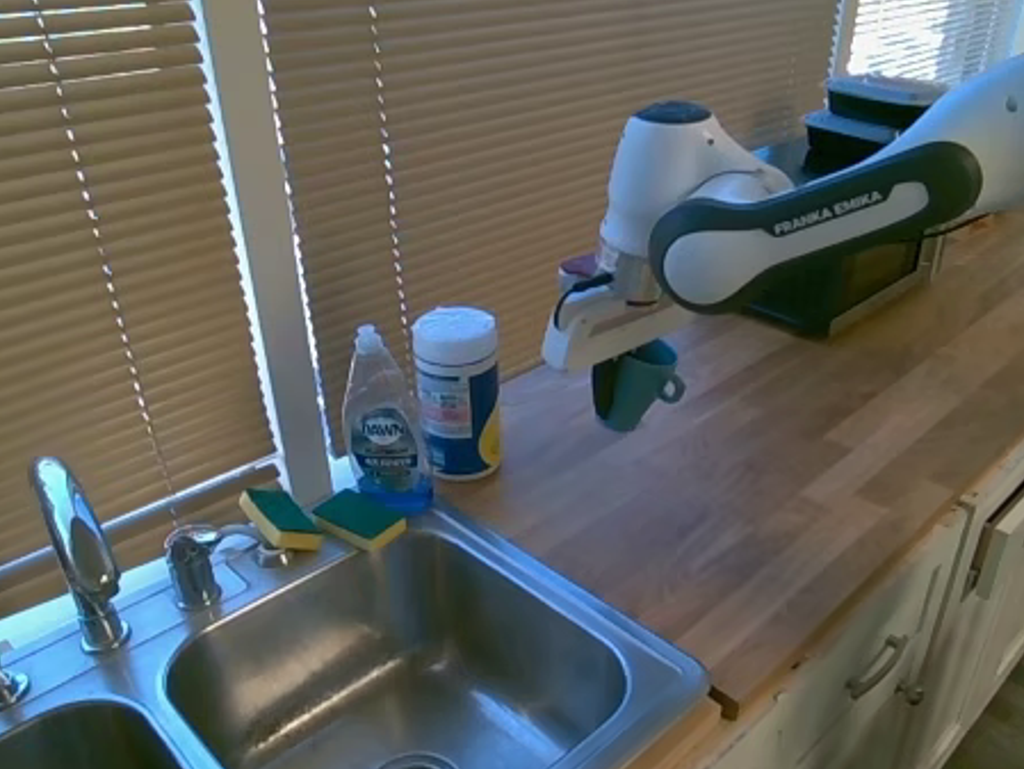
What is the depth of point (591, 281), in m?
0.890
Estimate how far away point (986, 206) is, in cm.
68.8
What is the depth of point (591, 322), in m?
0.904
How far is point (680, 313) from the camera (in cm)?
99.7
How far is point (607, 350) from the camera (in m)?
0.948
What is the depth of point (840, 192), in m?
0.692
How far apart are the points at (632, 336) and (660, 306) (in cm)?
4.4
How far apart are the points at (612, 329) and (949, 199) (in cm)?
35.3
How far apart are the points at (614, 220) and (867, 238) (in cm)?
25.9
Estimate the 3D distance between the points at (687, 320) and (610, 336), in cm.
12.3
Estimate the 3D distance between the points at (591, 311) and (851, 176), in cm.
28.5
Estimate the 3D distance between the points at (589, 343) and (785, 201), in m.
0.268
